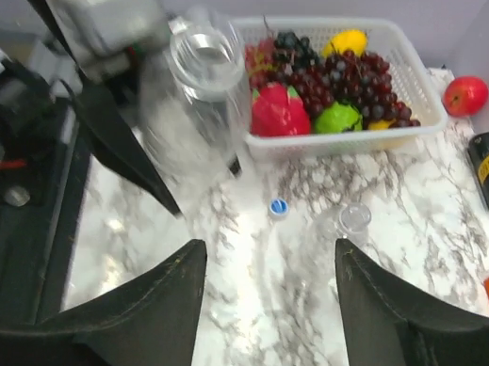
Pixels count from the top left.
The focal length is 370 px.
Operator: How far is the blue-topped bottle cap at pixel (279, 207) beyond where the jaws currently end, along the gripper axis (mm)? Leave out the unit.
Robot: 276
